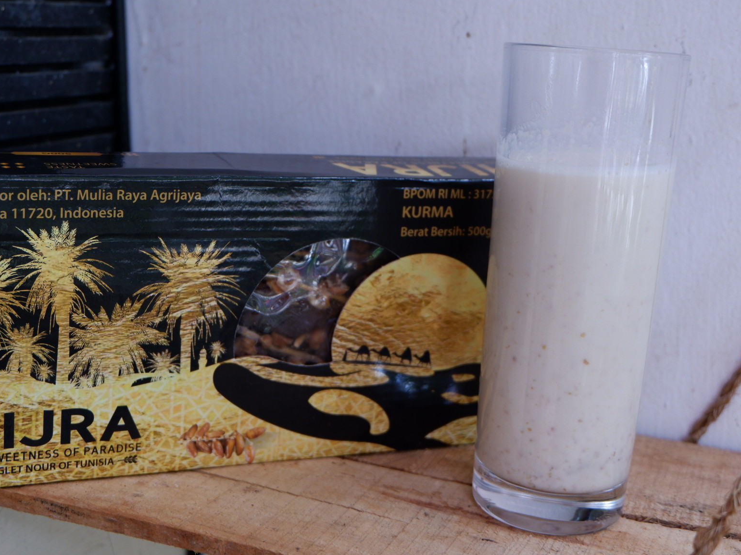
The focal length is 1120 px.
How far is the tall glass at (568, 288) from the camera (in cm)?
36.8
